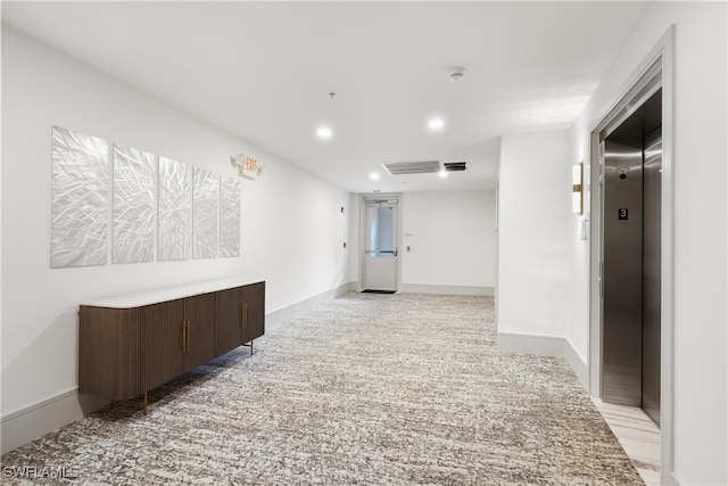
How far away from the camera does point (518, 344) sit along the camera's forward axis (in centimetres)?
416

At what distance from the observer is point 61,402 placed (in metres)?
2.44

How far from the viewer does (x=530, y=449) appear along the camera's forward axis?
7.22ft

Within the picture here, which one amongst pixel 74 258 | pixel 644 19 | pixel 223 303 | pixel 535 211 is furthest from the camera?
pixel 535 211

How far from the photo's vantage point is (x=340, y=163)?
18.6ft

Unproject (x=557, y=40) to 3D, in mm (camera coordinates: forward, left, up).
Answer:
(2234, -1237, 1291)

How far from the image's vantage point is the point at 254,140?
4.49m

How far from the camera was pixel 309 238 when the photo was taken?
654 cm

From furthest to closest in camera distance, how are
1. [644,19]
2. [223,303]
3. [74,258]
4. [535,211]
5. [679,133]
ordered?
[535,211] → [223,303] → [74,258] → [644,19] → [679,133]

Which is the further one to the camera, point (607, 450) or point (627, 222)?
point (627, 222)

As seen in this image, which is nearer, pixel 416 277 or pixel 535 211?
pixel 535 211

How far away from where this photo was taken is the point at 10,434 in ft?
7.00

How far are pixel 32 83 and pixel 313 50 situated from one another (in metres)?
1.83

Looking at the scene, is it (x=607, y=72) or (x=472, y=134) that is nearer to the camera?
(x=607, y=72)

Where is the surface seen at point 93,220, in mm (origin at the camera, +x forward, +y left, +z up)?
(2623, 2022, 170)

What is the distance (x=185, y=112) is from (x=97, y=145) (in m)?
1.08

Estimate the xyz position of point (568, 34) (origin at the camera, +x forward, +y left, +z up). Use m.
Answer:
(2.17, -1.27, 1.29)

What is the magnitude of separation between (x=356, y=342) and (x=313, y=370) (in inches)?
43.4

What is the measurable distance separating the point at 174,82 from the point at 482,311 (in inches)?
234

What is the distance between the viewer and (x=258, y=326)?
13.2 ft

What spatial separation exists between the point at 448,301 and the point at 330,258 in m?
2.75

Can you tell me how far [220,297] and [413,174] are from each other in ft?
14.0

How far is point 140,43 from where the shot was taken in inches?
91.4
